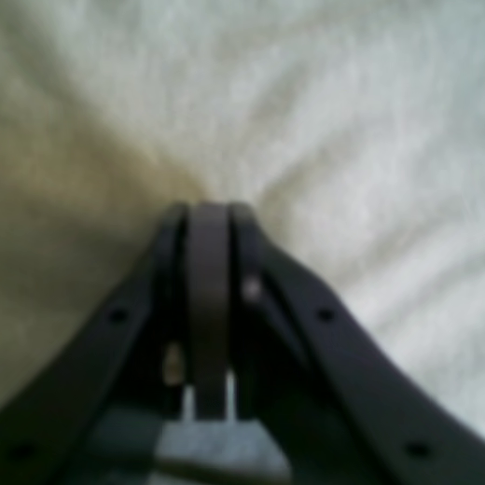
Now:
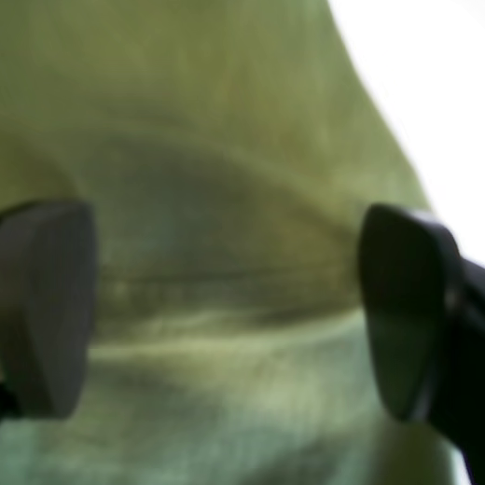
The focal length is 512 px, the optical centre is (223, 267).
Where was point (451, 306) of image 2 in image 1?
on the gripper
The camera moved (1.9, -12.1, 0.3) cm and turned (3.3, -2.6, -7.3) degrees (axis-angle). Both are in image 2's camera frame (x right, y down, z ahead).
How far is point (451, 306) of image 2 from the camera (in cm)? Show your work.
In image 1: it moves with the camera, so can't triangulate
Depth by eye ≈ 7.6 cm
